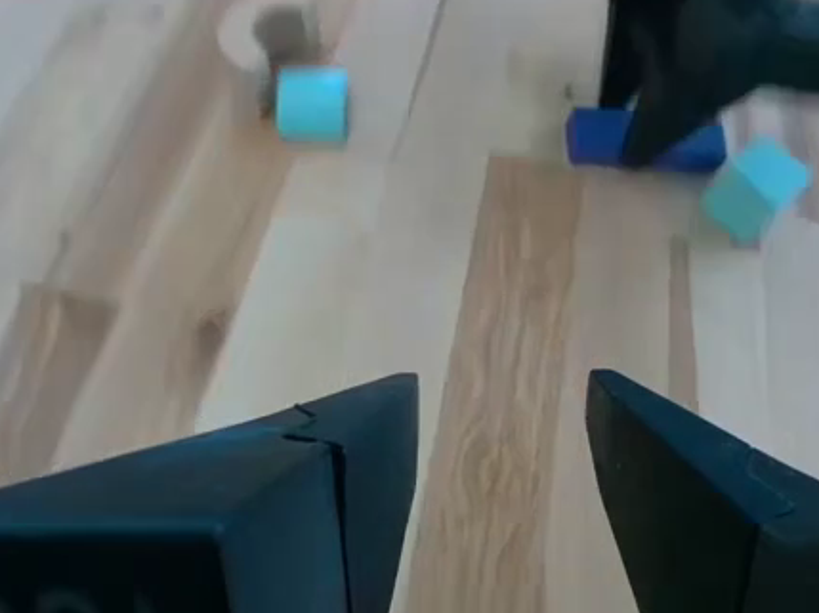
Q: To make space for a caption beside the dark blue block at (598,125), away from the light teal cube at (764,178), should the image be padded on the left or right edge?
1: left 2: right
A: 1
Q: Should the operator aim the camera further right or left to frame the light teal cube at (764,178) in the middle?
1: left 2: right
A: 2
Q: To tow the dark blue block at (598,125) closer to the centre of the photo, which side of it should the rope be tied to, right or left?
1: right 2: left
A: 2
